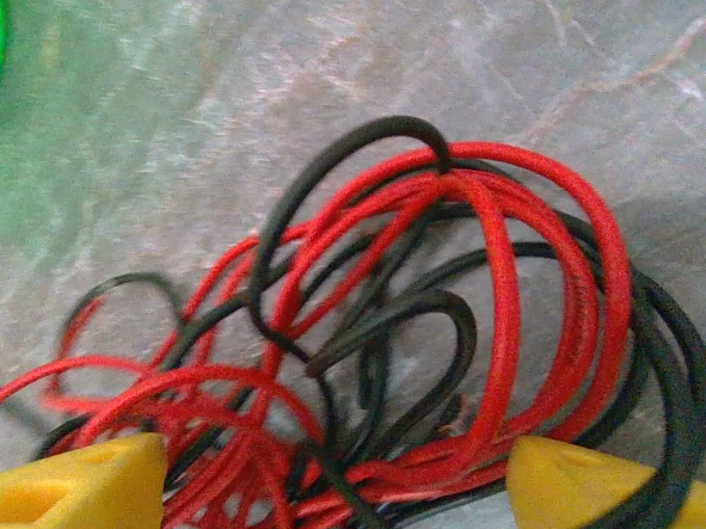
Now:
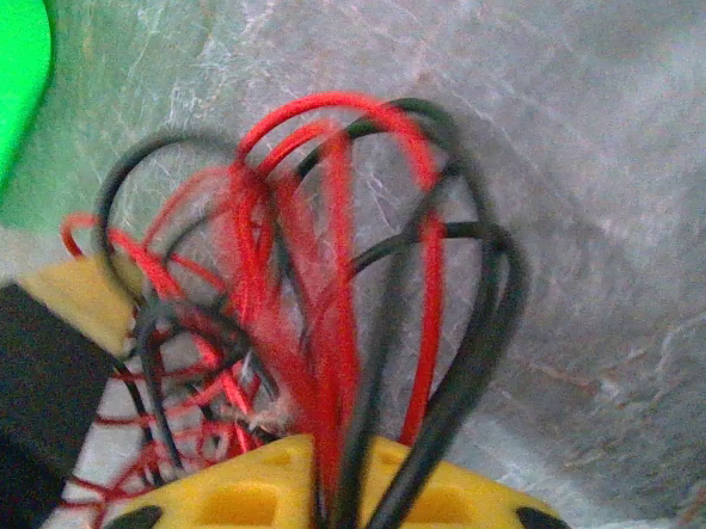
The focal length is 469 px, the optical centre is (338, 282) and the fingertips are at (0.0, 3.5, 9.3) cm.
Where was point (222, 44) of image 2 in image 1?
[223, 106]
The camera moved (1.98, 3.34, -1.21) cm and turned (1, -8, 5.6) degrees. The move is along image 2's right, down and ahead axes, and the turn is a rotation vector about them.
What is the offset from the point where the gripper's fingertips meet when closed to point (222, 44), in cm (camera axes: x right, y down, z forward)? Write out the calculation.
Match in image 1: (223, 106)
Lens distortion: small
Without the rotation = (223, 106) rotated by (-1, 8, -5.6) degrees = (275, 128)
Disparity in y = 128 - 44 = 84 px
Pixels from centre = 128 - 282 = -154 px
Depth = (focal length × move down - pixels from centre × move ahead) / disparity = (469 × 3.34 - (-154) × (-1.21)) / 84 = (1566.46 - 186.34) / 84 = 1380.12 / 84 = 16.4 cm
Right of the camera = (x - centre x) × depth / focal length = (222 - 338) × 16.4 / 469 = -4.1 cm
Down from the camera = (y - centre y) × depth / focal length = (44 - 282) × 16.4 / 469 = -8.3 cm
Offset = (right, down, depth) - fingertips = (-4.1, -8.3, 16.4) - (0.0, 3.5, 9.3) = (-4.1, -11.8, 7.1) cm
If I closed now, would that point be between the fingertips? no
